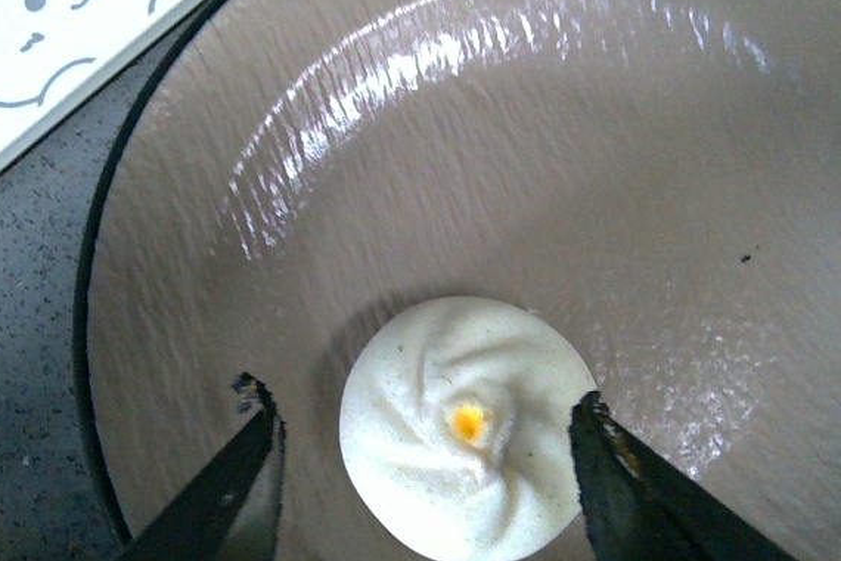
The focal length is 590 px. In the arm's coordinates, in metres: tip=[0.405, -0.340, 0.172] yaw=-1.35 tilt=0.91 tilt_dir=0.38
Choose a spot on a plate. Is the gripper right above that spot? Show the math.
Plate: at (580, 132)
Spot straight below the gripper: (425, 434)
Offset right in the image: about 0.041 m
Offset up in the image: about 0.082 m
Image right, in the arm's axes = (cos(yaw), sin(yaw)) = (cos(-1.35), sin(-1.35)) = (0.219, -0.976)
Image up, in the arm's axes = (-sin(yaw), cos(yaw)) = (0.976, 0.219)
Move = offset right * image right + offset up * image up = 0.041 * (0.219, -0.976) + 0.082 * (0.976, 0.219) = (0.089, -0.022) m
New position = tip + move = (0.405, -0.340) + (0.089, -0.022) = (0.494, -0.362) m
Distance to move = sqrt(0.089^2 + (-0.022)^2) = 0.092 m
Lined up (within 0.02 m)? 0.092 >= 0.02, so no
